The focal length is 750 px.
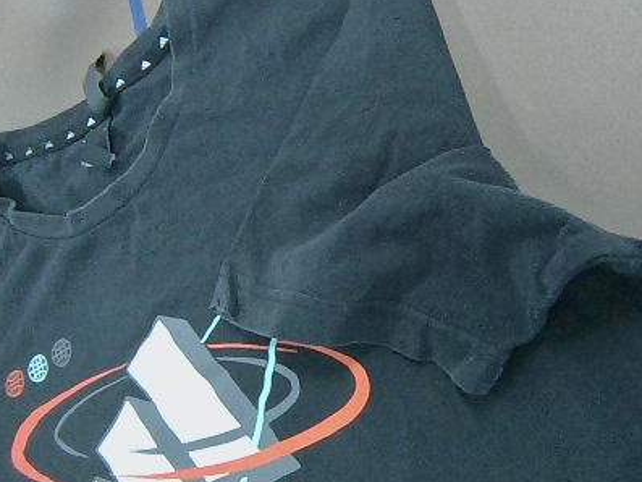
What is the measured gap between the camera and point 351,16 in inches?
15.90

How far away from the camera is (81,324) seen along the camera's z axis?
0.474m

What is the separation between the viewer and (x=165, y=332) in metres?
0.435

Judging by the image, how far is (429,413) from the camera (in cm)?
33.6

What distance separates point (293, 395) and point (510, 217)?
0.150 m

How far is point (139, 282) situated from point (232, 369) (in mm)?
89

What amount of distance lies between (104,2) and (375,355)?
32.6cm

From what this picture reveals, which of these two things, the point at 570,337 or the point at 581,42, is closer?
the point at 570,337

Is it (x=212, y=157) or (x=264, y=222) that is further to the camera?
(x=212, y=157)

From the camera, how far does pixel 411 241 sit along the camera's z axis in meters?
0.331

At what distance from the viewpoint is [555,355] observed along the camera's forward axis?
309 millimetres

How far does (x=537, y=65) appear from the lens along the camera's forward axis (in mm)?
346

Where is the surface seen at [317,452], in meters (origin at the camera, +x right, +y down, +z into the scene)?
(-0.002, 0.104, 0.365)

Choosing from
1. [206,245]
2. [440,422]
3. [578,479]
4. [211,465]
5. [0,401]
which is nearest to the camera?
[578,479]

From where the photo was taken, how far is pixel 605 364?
297 millimetres

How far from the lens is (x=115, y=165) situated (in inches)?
19.12

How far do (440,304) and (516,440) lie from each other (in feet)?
0.220

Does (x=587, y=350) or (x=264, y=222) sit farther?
(x=264, y=222)

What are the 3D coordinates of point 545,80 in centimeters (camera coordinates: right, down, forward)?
(10.4, -7.5, 34.3)

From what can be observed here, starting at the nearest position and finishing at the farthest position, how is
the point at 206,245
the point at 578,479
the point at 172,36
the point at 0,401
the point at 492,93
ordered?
1. the point at 578,479
2. the point at 492,93
3. the point at 206,245
4. the point at 172,36
5. the point at 0,401

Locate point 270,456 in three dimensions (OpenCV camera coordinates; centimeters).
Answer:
(-2.5, 11.0, 37.9)

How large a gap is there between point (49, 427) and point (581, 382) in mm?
328

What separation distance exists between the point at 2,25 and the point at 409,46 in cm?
35.9
